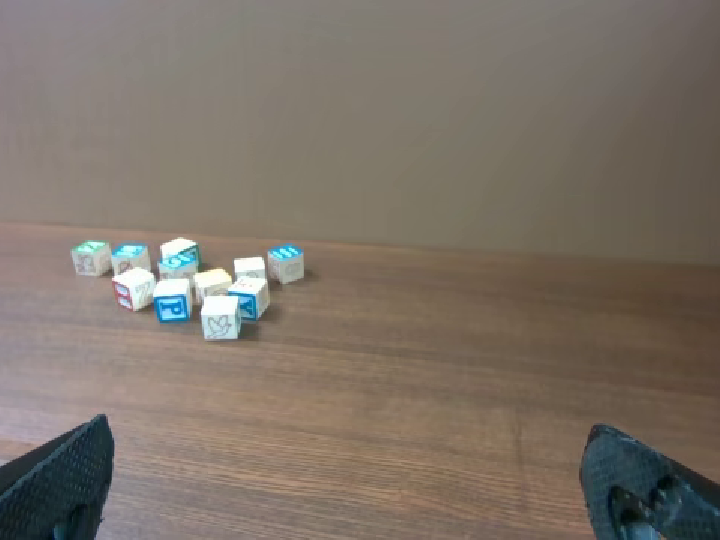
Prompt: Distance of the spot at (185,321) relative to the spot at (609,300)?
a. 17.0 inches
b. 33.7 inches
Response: a. 17.0 inches

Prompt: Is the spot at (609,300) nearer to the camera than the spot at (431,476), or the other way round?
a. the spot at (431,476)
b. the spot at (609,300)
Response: a. the spot at (431,476)

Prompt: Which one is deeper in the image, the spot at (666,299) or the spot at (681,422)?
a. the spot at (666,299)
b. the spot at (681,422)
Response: a. the spot at (666,299)

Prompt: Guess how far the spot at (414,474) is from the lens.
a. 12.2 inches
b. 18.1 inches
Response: a. 12.2 inches

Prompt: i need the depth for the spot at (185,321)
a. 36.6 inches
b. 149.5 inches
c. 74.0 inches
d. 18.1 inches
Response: d. 18.1 inches

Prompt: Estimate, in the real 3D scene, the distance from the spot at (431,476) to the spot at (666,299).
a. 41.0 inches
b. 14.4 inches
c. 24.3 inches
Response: b. 14.4 inches

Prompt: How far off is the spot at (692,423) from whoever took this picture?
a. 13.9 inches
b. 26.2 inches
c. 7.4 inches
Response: a. 13.9 inches

